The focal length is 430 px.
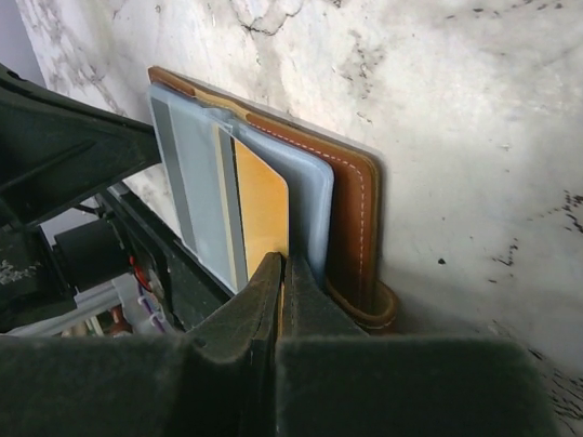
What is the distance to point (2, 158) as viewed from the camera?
0.672 feet

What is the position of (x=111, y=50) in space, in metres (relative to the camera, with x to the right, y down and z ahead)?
(-0.113, -0.106, 0.267)

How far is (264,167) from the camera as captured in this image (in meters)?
0.139

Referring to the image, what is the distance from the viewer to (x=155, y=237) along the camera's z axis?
0.372 metres

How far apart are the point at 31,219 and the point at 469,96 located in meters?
0.213

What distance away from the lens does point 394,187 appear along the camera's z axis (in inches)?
4.40

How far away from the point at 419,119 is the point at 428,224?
27 mm

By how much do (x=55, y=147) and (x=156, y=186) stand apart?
3.66 inches

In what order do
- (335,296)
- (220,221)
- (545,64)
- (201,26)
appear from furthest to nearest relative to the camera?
(220,221), (201,26), (335,296), (545,64)

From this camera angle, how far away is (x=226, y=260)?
8.09 inches

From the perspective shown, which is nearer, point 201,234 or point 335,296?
point 335,296

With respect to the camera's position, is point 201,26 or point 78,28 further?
point 78,28

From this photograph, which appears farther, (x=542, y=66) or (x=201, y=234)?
(x=201, y=234)

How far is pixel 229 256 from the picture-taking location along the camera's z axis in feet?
0.658

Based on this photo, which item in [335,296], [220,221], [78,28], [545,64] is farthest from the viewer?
[78,28]

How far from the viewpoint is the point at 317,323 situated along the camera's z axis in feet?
0.274

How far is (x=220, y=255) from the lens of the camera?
21.0cm

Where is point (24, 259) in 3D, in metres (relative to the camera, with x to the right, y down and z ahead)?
(-0.229, 0.035, 0.369)

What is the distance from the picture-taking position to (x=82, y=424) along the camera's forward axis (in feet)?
0.099

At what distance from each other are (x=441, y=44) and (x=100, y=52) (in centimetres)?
27.3

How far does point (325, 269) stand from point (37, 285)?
0.319m

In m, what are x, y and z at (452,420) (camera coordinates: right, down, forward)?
(0.011, 0.014, 0.029)
